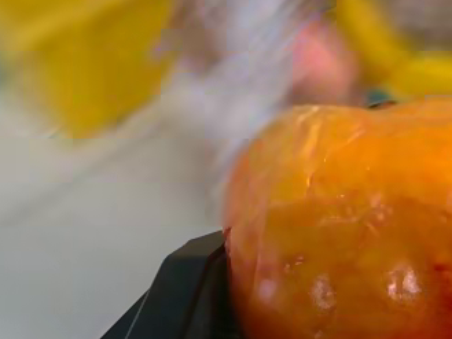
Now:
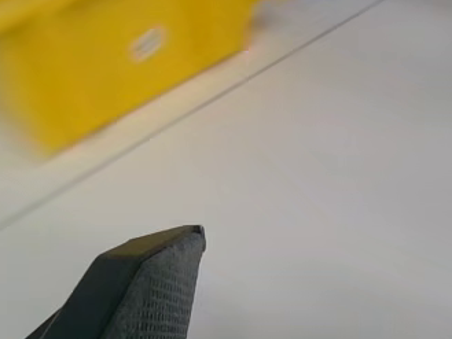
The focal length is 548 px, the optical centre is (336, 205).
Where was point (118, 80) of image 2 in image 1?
[136, 80]
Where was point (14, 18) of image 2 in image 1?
[53, 31]
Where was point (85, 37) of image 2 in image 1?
[110, 45]
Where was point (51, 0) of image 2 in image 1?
[83, 16]
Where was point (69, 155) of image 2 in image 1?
[93, 144]
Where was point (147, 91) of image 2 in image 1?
[160, 89]
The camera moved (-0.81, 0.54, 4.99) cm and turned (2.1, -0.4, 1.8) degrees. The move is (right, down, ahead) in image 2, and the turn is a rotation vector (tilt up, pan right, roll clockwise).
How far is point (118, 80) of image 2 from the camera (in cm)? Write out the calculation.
Match in image 1: (136, 80)
Lens distortion: small
With the camera's turn undone = (136, 80) rotated by (-2.1, 0.4, -1.8) degrees = (138, 107)
Disparity in y = 107 − 80 = 27 px
Pixels from centre = 107 − 205 = -98 px
Depth = (focal length × move down − pixels from centre × move ahead) / disparity = (548 × 0.54 − (-98) × 4.99) / 27 = (295.92 − (-489.02)) / 27 = 784.94 / 27 = 29.1 cm
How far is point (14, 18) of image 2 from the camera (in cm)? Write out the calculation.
Match in image 1: (53, 31)
Lens distortion: too large to triangulate
Depth by eye ≈ 22.7 cm
